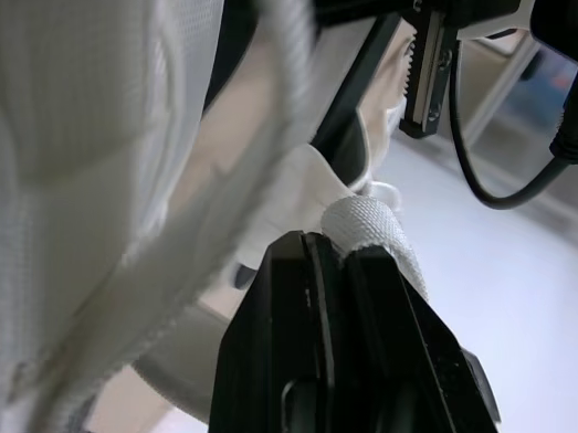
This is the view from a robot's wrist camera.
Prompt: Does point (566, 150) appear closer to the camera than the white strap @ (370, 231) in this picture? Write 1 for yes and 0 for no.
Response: 0

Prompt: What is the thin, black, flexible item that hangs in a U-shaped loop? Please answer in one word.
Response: Cable

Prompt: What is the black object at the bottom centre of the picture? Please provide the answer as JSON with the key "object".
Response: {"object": "gripper"}

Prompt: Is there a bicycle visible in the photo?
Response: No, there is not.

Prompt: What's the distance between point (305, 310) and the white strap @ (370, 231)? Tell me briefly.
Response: I get 2.7 centimetres.

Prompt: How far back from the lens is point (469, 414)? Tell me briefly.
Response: I'd estimate 5.8 centimetres.

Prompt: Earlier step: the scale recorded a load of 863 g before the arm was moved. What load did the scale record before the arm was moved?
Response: The scale recorded a load of 863 g.

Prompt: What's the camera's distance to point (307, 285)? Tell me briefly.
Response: Around 6.8 centimetres.

